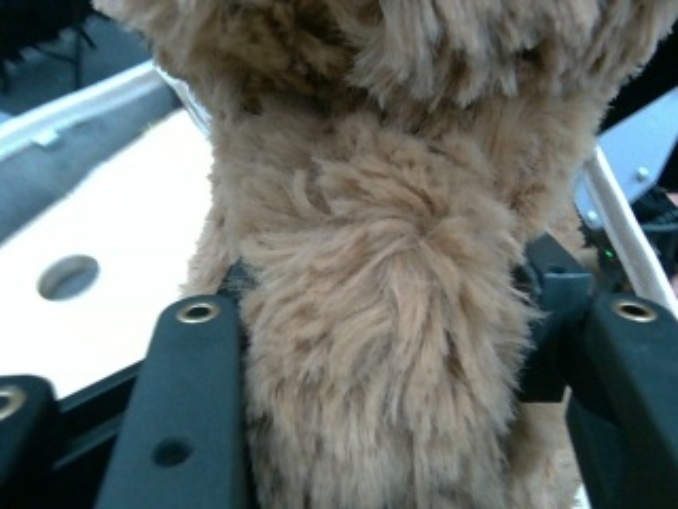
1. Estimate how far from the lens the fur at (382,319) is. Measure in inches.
Approx. 2.8 inches.
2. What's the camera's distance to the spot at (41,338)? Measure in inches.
Approx. 14.4 inches.
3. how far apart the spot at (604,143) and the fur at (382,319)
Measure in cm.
Approx. 25.0 centimeters.
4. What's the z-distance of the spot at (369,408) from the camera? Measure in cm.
Approx. 6.7 centimeters.
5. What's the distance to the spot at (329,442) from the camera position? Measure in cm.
Approx. 6.7 centimeters.
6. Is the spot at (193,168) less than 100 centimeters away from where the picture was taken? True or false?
True.
